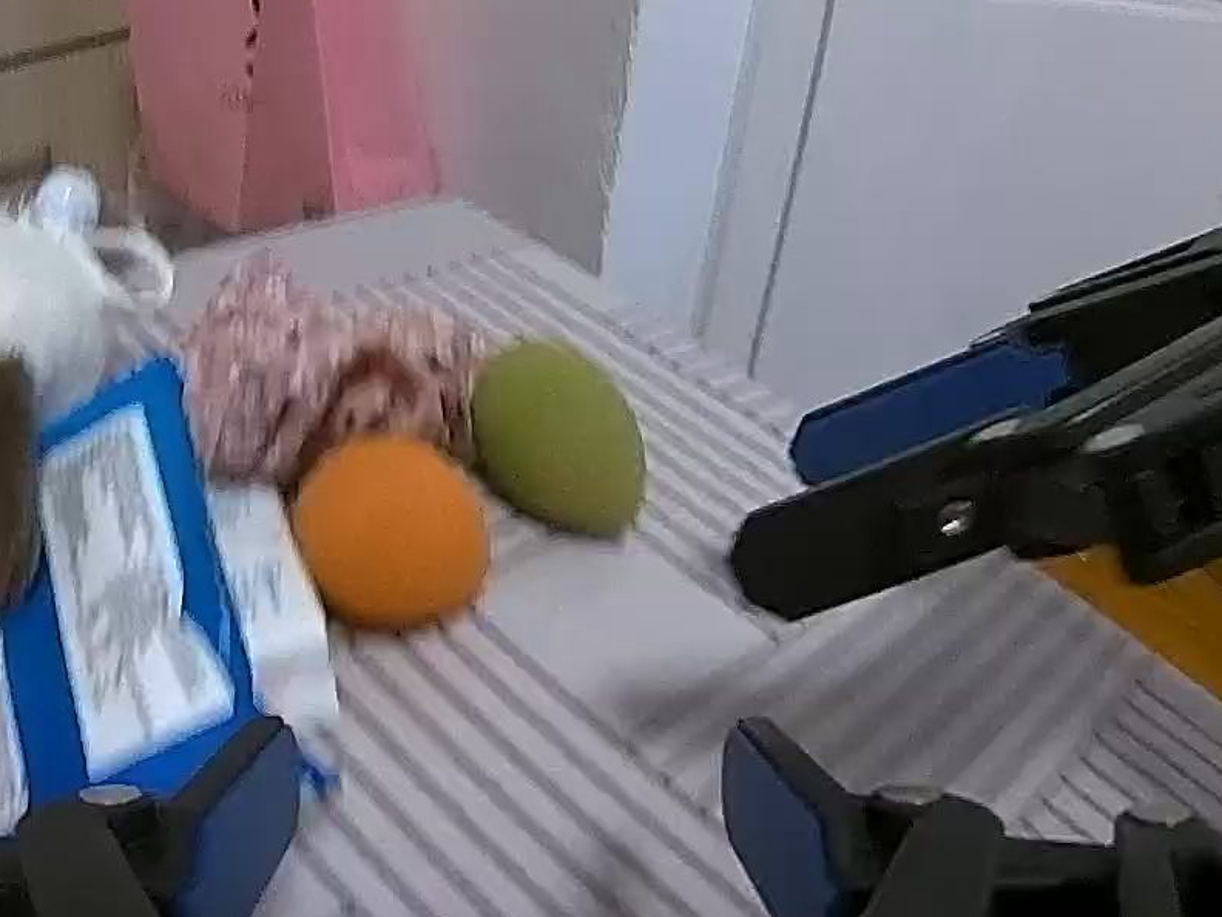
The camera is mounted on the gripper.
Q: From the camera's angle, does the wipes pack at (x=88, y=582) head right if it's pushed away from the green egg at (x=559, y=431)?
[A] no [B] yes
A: A
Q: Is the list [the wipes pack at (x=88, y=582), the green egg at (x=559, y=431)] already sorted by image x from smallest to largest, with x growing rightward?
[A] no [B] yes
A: B
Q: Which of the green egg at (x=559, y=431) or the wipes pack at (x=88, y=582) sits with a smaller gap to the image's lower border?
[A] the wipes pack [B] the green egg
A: A
